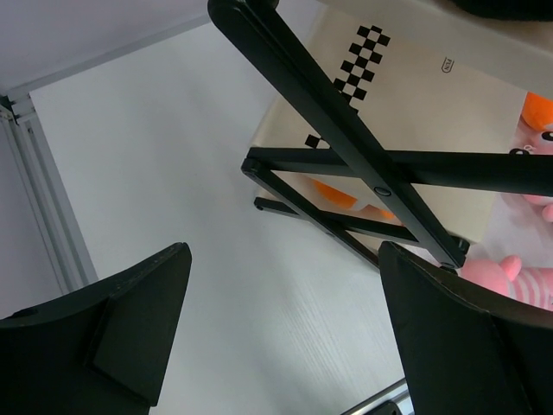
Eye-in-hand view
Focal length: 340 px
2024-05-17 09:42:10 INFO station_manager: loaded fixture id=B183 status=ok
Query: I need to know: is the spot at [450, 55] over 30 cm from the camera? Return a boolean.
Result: false
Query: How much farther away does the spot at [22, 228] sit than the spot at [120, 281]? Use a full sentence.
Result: Along the optical axis, the spot at [22, 228] is offset behind the spot at [120, 281] by 42.9 cm.
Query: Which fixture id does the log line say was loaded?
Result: The log line says fixture B183 was loaded.
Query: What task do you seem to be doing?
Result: Possibly reaching toward a black-framed rack
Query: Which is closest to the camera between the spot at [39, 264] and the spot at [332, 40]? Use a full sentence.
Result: Out of the spot at [39, 264] and the spot at [332, 40], closest to the camera is the spot at [332, 40].
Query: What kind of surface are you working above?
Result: I'm above a plain, smooth white surface, like a tabletop.
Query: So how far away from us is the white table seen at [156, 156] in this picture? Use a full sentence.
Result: Along the camera's viewing axis, the white table seen at [156, 156] is 57.3 cm out.
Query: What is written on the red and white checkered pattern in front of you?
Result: The checkered pattern I can see is black on a pale background, not red and white, and I see no writing on it.
